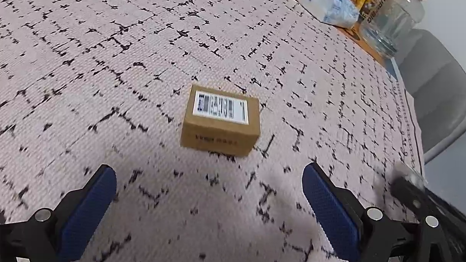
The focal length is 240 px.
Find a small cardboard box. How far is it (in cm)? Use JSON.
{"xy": [220, 122], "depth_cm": 13.6}
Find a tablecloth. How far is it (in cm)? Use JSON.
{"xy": [63, 39], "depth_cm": 17.4}
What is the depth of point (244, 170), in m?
0.153
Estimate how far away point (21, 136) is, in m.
0.113
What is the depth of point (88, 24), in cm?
19.6
